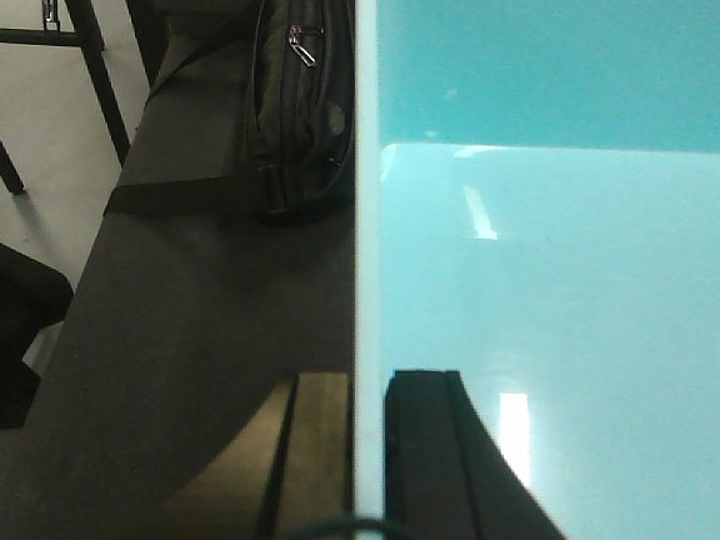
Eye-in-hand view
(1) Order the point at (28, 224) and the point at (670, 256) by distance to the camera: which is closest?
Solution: point at (670, 256)
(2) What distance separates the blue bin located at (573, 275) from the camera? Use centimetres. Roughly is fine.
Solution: 21
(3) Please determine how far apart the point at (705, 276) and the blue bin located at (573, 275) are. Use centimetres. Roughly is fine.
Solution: 4
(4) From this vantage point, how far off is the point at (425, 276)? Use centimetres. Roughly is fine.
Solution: 21
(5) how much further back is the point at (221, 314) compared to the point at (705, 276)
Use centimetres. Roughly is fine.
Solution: 33
